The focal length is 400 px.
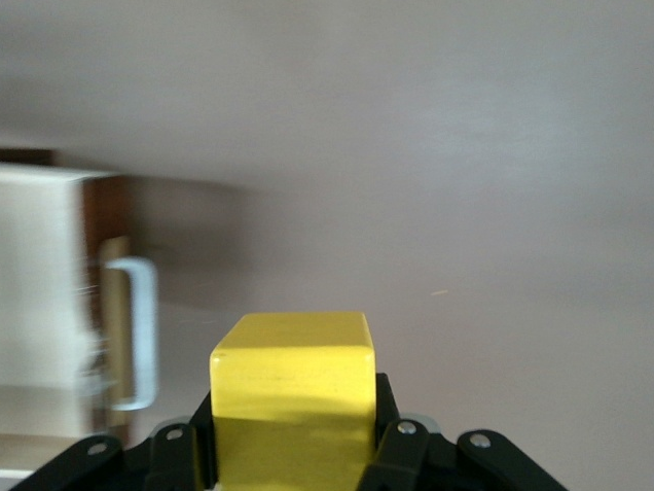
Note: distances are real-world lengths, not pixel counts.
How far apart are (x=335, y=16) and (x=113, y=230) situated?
370 mm

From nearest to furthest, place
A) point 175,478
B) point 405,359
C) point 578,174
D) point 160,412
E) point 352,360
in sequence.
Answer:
1. point 175,478
2. point 352,360
3. point 578,174
4. point 405,359
5. point 160,412

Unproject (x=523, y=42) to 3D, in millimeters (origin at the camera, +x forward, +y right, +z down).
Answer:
(459, 229, -236)

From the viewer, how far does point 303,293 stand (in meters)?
0.544

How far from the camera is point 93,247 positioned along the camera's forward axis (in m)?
0.441

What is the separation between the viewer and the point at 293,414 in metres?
0.135

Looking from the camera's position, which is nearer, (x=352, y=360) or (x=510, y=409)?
(x=352, y=360)

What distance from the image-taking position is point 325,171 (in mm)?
506

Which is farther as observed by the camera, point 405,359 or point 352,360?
point 405,359

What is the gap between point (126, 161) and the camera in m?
0.515

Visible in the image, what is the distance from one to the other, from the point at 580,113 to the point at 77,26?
0.617 meters

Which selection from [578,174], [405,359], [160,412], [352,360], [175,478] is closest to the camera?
[175,478]

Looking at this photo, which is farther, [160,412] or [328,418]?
[160,412]

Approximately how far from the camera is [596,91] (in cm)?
46.5

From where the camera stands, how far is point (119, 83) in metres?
0.493

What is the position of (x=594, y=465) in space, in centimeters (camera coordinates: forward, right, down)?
(57.5, 39.3, 32.3)

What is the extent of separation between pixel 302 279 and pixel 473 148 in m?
0.274

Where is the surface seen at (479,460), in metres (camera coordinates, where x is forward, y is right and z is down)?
(0.100, 0.039, 0.055)

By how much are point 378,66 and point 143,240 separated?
1.244 ft

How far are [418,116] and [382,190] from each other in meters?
0.099

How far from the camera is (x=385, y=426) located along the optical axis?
0.120m

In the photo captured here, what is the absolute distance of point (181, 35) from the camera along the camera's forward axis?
1.571 feet

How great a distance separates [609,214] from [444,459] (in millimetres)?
515
